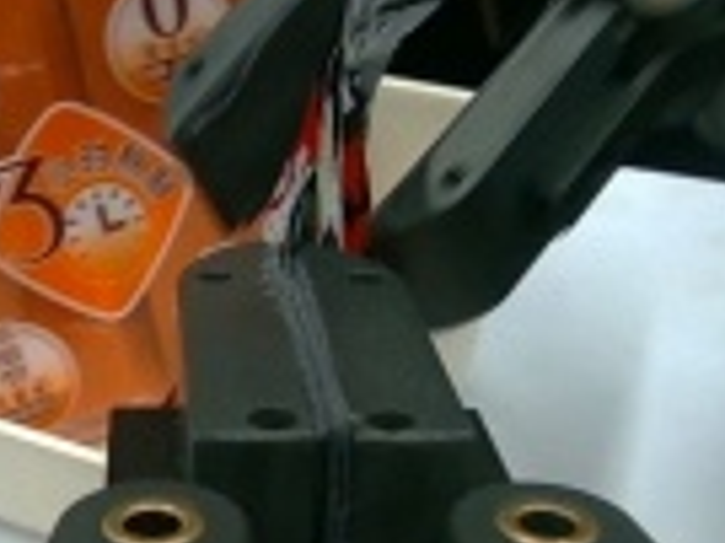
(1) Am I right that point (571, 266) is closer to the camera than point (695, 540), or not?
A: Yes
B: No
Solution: B: No
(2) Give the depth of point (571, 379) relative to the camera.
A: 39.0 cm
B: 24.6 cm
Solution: A: 39.0 cm
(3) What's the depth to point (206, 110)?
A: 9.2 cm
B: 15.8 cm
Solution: B: 15.8 cm
